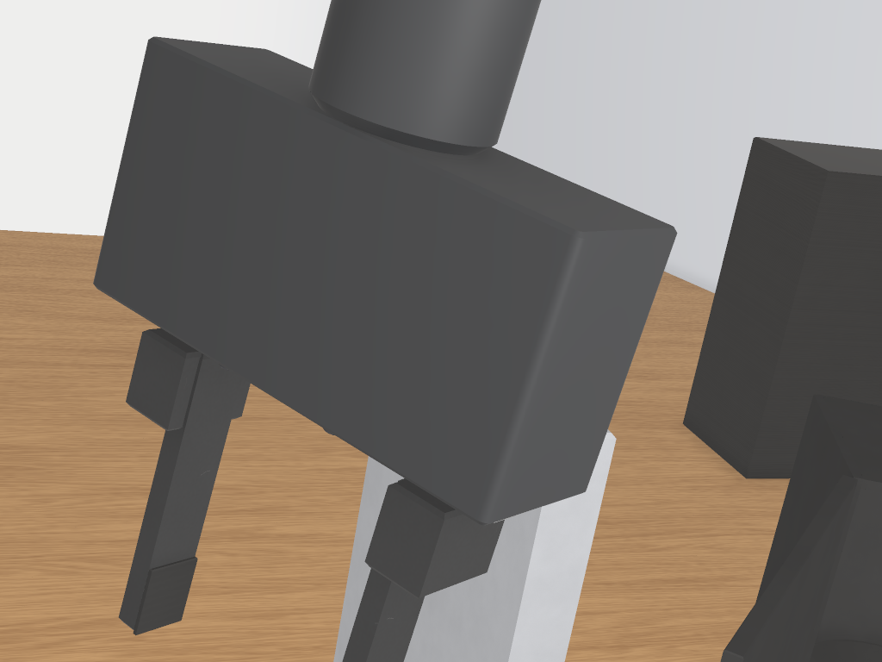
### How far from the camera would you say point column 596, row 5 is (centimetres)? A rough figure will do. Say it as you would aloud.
Five hundred sixteen centimetres.

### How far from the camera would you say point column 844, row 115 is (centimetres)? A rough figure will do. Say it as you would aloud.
Four hundred forty-five centimetres.

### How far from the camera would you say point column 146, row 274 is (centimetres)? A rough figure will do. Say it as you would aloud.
Thirty-four centimetres.

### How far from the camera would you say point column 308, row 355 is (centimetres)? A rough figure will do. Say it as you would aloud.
Thirty-one centimetres.

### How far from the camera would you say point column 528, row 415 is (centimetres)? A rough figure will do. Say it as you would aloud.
Twenty-eight centimetres.

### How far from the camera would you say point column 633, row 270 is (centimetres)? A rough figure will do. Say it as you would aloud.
Twenty-nine centimetres.

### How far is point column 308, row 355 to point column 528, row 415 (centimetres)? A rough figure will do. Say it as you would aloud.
Six centimetres.

